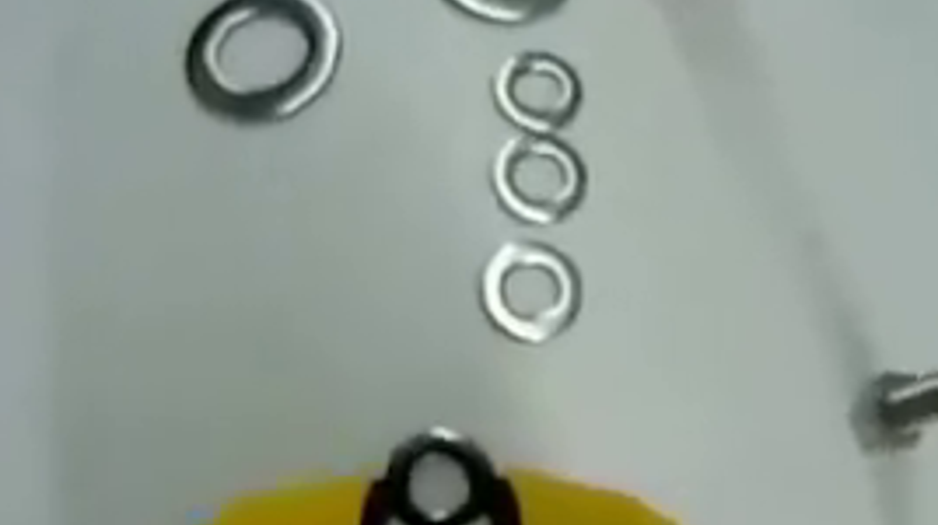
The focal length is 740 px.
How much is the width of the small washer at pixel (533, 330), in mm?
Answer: 20
